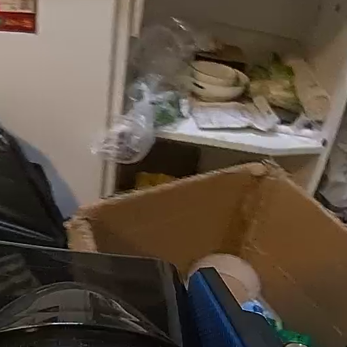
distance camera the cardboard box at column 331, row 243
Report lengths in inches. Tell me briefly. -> The camera is 14.5 inches from the cardboard box at column 331, row 243.
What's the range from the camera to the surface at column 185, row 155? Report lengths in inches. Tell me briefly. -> 48.2 inches or so.
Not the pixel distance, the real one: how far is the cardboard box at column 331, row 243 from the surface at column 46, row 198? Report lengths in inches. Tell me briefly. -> I'd say 22.1 inches.
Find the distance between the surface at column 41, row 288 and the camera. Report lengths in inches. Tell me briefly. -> Approximately 3.6 inches.
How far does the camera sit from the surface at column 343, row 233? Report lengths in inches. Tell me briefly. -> Somewhere near 14.0 inches.
